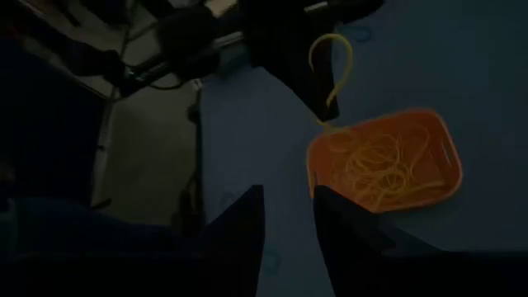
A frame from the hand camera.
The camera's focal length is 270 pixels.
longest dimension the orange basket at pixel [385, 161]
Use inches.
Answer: 6 inches
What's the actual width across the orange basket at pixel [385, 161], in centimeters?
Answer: 11 centimeters
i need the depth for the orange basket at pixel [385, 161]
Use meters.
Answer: 0.33 meters
